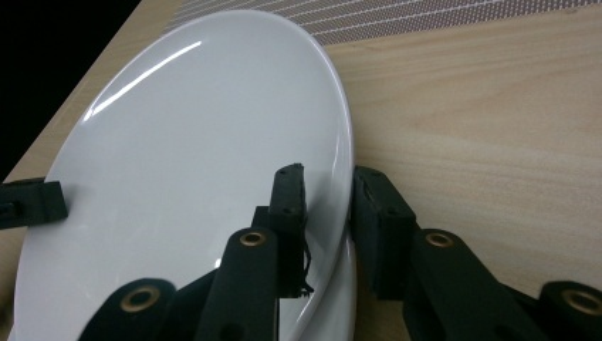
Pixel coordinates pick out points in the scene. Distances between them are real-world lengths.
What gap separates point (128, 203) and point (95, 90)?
0.284 metres

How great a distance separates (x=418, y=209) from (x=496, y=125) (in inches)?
1.76

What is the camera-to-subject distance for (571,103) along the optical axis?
11.0cm

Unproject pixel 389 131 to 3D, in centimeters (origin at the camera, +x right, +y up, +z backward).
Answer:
(4.1, 1.8, -14.2)

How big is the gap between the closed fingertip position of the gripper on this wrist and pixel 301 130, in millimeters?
38

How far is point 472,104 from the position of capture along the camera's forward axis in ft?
0.422

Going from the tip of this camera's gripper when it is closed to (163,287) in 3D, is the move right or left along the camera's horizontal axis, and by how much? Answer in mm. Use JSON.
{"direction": "left", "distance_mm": 35}

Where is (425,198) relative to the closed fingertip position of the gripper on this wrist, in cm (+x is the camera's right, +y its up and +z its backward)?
(4.0, -0.4, -0.7)

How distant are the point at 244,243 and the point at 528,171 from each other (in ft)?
0.330

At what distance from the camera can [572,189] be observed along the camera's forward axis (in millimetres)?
97

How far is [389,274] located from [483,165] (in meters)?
0.067

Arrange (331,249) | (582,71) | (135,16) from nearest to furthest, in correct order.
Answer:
(331,249) < (582,71) < (135,16)

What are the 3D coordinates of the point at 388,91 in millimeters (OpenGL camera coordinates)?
(44, 39, -154)

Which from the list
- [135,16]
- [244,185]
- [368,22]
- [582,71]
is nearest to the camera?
[582,71]

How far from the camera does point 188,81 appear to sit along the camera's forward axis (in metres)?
0.191

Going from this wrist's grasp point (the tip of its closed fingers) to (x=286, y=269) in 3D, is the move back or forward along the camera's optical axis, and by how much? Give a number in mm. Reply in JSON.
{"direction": "back", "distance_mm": 39}

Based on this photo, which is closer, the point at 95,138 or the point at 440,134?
the point at 440,134

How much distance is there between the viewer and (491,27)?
0.465 feet

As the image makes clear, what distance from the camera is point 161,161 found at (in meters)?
0.192

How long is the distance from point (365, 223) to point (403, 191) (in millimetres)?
52

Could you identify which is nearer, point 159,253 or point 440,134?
point 440,134

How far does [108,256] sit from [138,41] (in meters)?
0.330

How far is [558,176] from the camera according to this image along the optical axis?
101 mm

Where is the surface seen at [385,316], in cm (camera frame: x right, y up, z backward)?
(2.9, -5.0, -10.5)

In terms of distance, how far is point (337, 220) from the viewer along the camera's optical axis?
0.092 m

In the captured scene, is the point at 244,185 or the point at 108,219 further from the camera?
the point at 108,219

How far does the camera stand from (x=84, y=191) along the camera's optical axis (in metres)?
0.196
